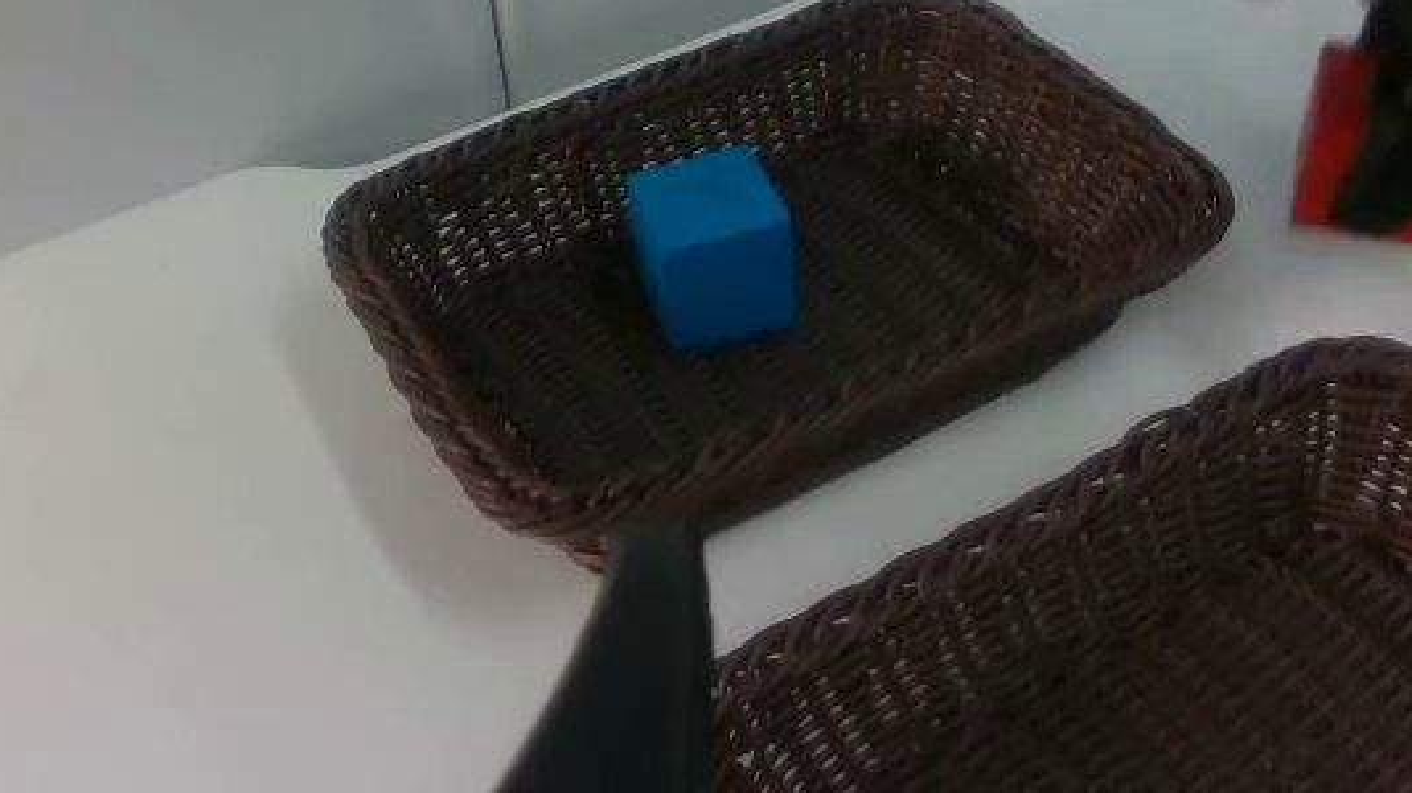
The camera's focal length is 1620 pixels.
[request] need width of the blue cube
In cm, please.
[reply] 5.5 centimeters
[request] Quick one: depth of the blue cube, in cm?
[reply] 56.9 centimeters
